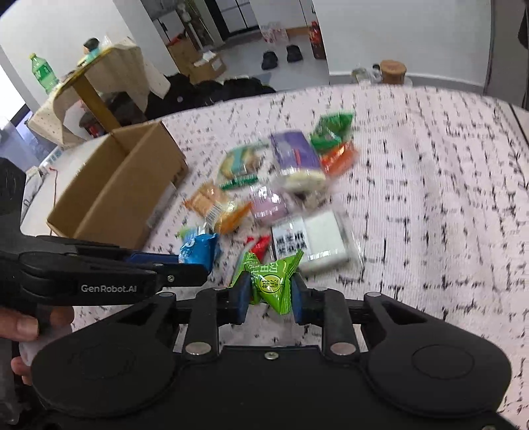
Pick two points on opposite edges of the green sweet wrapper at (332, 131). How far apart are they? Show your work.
True span ~ 3.7 cm
Edge pixels: (317, 123), (345, 138)
Span in pixels = sqrt((345 - 317)**2 + (138 - 123)**2) = 32 px
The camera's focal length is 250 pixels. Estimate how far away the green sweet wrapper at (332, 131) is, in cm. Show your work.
Depth = focal length * true span / span in pixels = 250 * 3.7 / 32 = 28.9 cm
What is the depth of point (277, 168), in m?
0.259
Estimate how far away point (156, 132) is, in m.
0.296
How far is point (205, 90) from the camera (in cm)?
134.2
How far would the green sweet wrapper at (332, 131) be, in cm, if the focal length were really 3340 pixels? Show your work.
Depth = focal length * true span / span in pixels = 3340 * 3.7 / 32 = 386.2 cm
